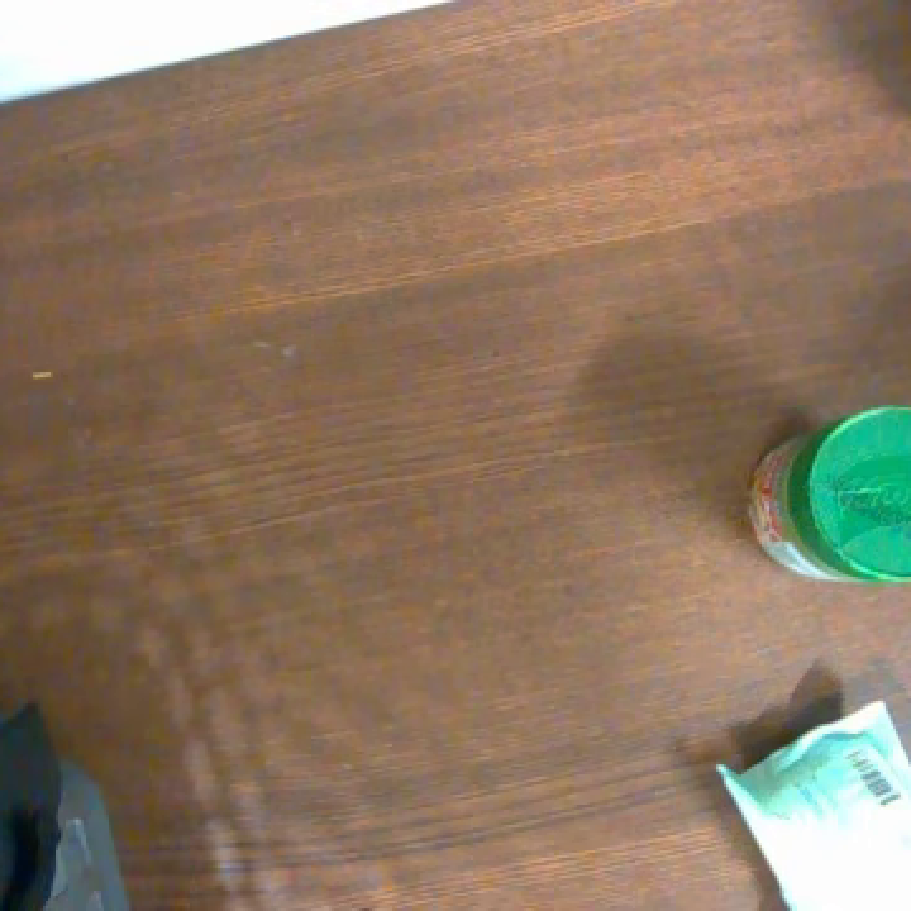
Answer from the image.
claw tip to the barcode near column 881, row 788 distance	0.32 metres
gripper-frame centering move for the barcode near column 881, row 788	0.17 metres right / 0.20 metres down
